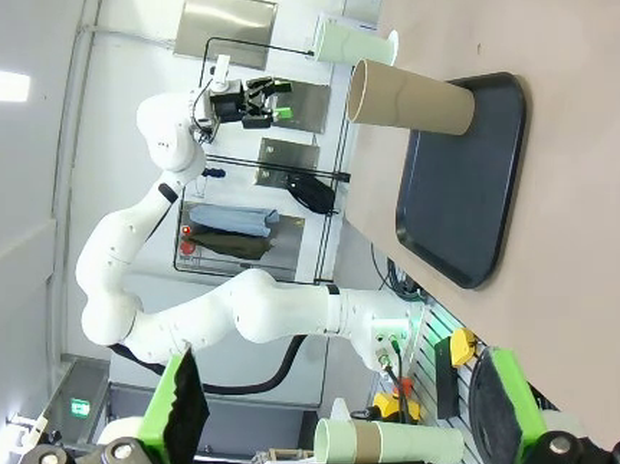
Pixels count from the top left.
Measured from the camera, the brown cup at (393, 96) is 63.2 centimetres away.
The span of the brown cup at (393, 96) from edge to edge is 7.3 centimetres.
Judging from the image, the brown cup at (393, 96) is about 16.7 centimetres long.
